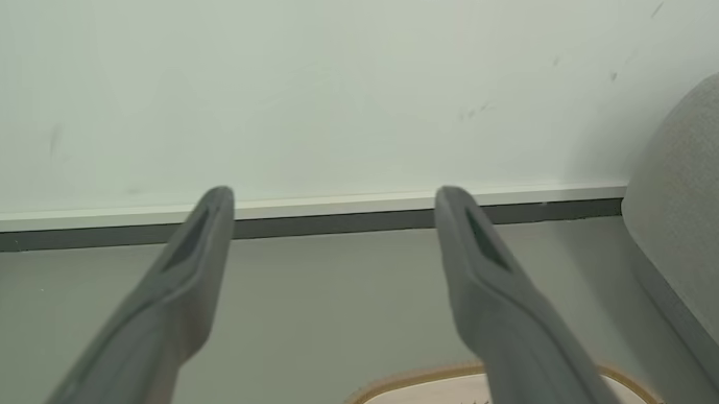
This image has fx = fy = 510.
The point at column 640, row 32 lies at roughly 0.675m from the camera.
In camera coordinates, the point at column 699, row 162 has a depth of 0.560m.
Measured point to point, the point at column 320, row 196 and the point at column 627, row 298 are 0.460m apart.
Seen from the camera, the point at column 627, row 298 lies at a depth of 0.726m.
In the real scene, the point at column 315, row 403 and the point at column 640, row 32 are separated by 0.634m, point to point.
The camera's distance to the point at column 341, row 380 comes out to 0.616m.
